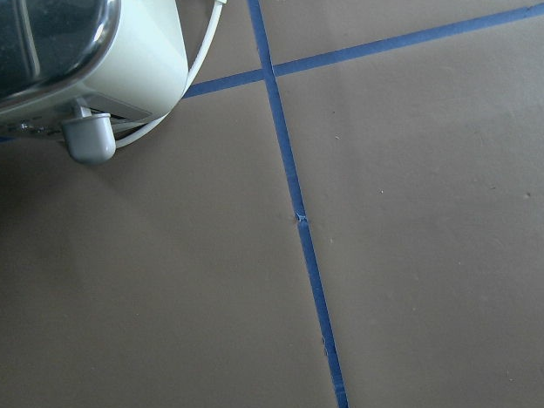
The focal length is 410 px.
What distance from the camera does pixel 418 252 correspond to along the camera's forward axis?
36.7cm

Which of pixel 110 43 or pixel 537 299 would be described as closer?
pixel 110 43

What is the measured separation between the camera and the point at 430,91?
1.164 feet

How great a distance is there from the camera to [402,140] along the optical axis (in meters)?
0.359

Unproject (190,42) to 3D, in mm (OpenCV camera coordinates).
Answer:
(-71, -140, 352)

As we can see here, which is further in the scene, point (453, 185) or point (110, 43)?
point (453, 185)

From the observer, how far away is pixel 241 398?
0.379 meters

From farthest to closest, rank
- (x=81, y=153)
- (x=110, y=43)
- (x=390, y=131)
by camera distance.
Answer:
(x=390, y=131)
(x=81, y=153)
(x=110, y=43)

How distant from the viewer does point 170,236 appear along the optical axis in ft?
1.207

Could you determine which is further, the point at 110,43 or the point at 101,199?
the point at 101,199

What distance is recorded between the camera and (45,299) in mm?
373

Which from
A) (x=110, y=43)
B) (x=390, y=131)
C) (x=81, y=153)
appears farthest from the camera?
(x=390, y=131)

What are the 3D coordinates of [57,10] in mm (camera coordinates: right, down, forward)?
(-93, -85, 177)

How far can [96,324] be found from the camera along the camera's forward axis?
0.375m

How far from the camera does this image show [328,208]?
36.5 cm

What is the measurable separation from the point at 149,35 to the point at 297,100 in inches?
6.20

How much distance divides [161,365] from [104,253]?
0.385 feet

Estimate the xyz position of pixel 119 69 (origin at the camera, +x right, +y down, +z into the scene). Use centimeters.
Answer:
(-7.9, -6.9, 20.9)

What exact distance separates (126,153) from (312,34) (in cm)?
19.4

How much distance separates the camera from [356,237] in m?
0.367

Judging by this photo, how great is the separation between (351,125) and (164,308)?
23.7 centimetres

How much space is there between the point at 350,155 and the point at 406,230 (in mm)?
85
